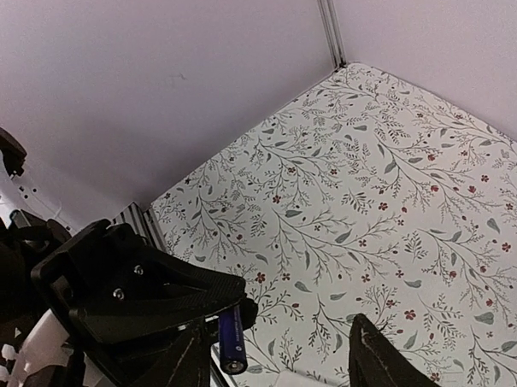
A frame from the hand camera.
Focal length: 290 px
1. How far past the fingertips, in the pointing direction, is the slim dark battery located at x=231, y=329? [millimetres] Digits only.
8
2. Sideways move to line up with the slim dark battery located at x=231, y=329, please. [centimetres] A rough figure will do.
left: 2
